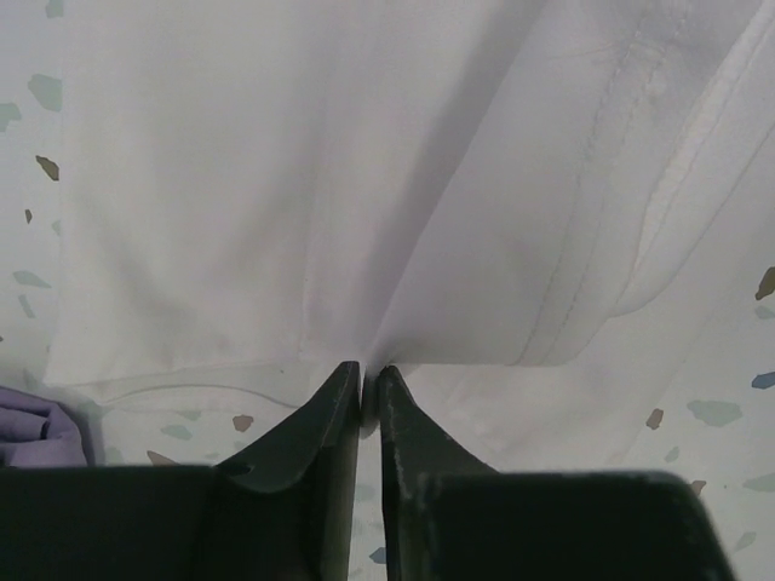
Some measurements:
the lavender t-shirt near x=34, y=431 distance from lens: 203 mm
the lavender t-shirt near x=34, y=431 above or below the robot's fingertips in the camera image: Below
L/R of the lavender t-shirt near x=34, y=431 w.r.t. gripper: Left
